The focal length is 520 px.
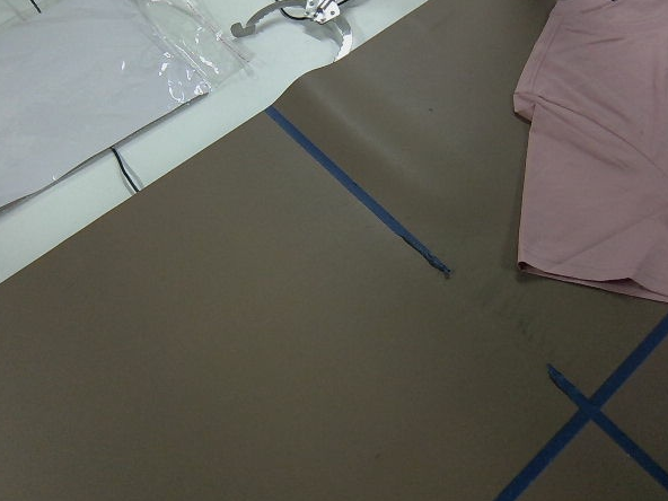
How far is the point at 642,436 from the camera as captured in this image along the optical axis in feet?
1.279

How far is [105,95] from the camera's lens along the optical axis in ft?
2.268

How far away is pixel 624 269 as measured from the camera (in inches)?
17.73

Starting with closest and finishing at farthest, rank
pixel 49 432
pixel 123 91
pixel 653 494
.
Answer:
pixel 653 494, pixel 49 432, pixel 123 91

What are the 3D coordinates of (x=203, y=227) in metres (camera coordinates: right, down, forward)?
(-0.120, -0.021, 0.482)

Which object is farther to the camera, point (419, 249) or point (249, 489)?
point (419, 249)

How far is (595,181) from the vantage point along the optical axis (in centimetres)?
49.3

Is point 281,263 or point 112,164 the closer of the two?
point 281,263

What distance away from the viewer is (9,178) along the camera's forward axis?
0.634m

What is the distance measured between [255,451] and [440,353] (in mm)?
163

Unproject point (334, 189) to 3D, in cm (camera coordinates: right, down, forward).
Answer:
(0.1, -5.8, 49.7)

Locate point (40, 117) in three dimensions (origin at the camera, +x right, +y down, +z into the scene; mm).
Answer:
(-380, -172, 675)

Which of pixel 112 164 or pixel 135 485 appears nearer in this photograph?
pixel 135 485

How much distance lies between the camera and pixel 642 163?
0.500m

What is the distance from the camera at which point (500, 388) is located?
1.341 feet

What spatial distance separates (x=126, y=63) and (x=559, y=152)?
56.3 centimetres

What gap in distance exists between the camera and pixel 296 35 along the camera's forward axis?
736 mm

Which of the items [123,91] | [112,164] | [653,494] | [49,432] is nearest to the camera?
[653,494]

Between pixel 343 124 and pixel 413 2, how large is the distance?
34.6 cm

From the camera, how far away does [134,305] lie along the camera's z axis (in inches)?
17.72

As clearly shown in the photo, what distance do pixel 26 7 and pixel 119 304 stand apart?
0.578m

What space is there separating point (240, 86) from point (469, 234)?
15.36 inches

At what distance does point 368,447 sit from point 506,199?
254mm
